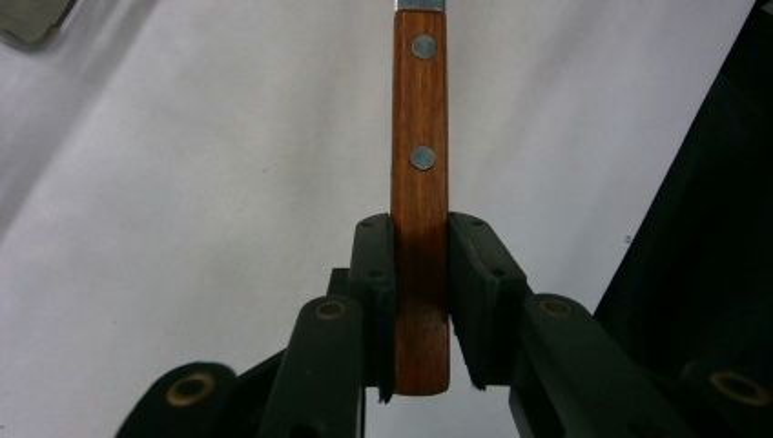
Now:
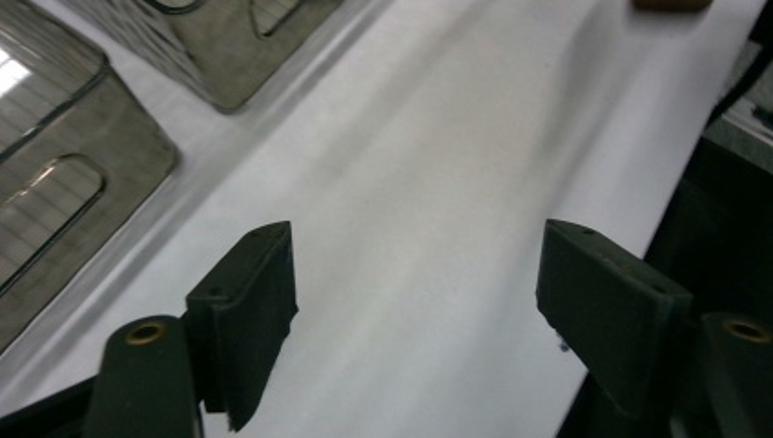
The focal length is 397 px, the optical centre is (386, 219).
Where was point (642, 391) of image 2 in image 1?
on the gripper
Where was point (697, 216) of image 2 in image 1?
[725, 121]
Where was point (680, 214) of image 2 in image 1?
[704, 121]
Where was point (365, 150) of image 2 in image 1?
[254, 89]
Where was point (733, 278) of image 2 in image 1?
[765, 207]
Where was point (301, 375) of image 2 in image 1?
hidden
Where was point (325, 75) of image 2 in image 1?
out of view
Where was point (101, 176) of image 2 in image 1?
out of view
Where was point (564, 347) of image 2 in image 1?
hidden
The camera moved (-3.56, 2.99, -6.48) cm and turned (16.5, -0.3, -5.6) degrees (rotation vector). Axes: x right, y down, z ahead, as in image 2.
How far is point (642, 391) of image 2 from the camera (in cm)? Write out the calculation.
Same point in image 1: it moves with the camera, so can't triangulate
Estimated depth ≈ 6.8 cm
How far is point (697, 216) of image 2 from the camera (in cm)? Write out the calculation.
Same point in image 1: (725, 121)
Lens distortion: small
With the camera's turn undone = (725, 121) rotated by (-16.5, 0.3, 5.6) degrees = (725, 270)
Parallax in y = 270 - 216 = 54 px
Pixels from centre = 270 - 219 = 51 px
Depth = (focal length * move down - pixels from centre * move ahead) / parallax = (397 * 2.99 - 51 * (-6.48)) / 54 = (1187.03 - (-330.48)) / 54 = 1517.51 / 54 = 28.1 cm
